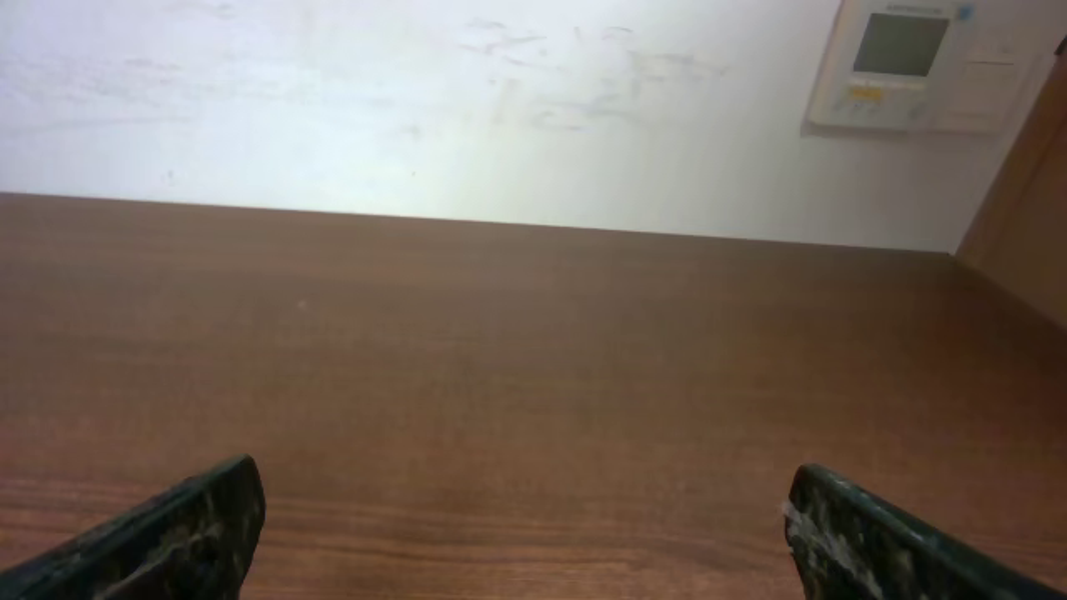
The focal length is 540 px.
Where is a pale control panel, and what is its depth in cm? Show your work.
Position in the image: (926, 62)
Edge pixels: (825, 58), (959, 68)
Span in the image = sqrt((959 - 825)**2 + (68 - 58)**2) = 134 px
Real span ~ 14.0 cm
Depth = focal length * real span / span in the image = 540 * 14.0 / 134 = 56.4 cm
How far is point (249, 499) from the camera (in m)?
0.09
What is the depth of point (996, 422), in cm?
38.9
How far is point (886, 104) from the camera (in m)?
0.56
